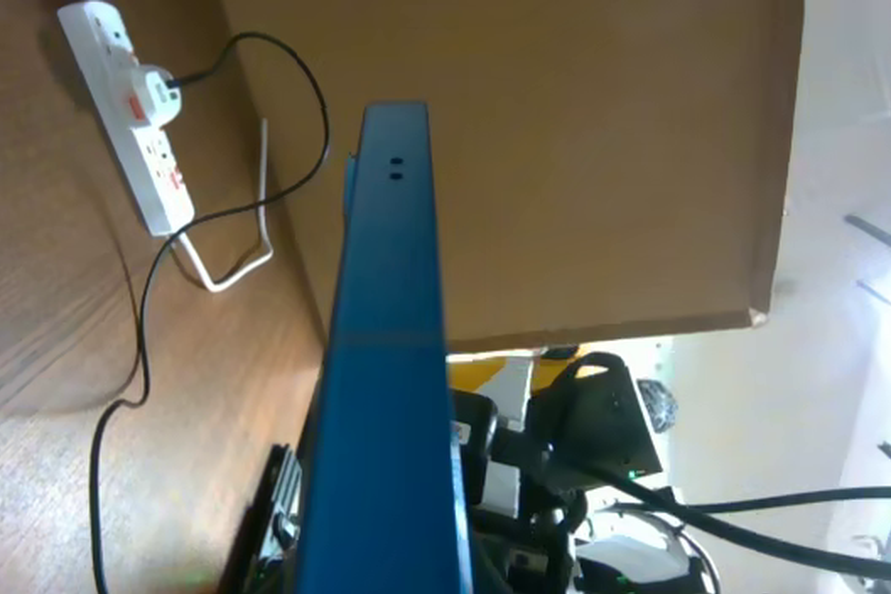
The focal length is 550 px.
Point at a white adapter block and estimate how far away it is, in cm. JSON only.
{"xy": [137, 102], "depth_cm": 46.2}
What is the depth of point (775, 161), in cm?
83.8
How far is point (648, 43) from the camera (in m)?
0.78
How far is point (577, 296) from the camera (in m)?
0.98
